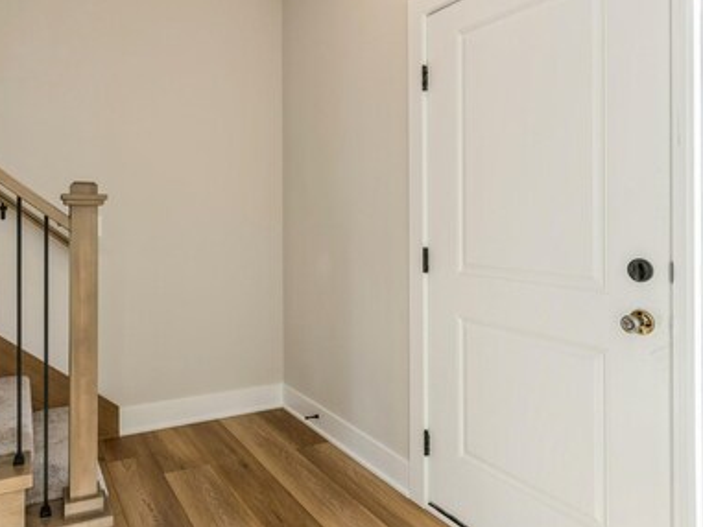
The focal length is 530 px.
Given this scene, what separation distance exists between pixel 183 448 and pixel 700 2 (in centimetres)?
255

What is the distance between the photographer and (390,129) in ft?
7.47

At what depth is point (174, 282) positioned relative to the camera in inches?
110

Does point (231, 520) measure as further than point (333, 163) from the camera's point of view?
No

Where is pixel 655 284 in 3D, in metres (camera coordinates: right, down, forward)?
(0.76, 0.04, 1.49)

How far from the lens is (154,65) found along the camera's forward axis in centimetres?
261

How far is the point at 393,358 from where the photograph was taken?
7.79 feet

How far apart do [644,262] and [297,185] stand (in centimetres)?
185

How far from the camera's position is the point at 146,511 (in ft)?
6.68

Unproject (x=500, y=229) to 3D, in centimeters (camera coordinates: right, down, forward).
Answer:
(48, -12, 186)

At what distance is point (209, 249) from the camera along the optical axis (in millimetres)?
2886

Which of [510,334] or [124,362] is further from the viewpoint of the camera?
[124,362]

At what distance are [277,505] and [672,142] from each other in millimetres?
1801

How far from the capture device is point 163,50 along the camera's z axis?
103 inches

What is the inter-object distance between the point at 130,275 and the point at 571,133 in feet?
6.93

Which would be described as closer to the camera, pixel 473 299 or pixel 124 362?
pixel 473 299

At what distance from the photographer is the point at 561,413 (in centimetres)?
175

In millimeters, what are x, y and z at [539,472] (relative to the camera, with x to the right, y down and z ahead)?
(565, 641, 1825)

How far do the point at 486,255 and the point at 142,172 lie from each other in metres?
1.77

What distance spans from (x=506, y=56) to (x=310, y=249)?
146 centimetres

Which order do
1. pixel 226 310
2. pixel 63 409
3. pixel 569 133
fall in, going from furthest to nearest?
1. pixel 226 310
2. pixel 63 409
3. pixel 569 133

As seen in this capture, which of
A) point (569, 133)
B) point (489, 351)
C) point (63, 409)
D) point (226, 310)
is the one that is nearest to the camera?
point (569, 133)

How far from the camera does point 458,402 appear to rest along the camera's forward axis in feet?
6.82
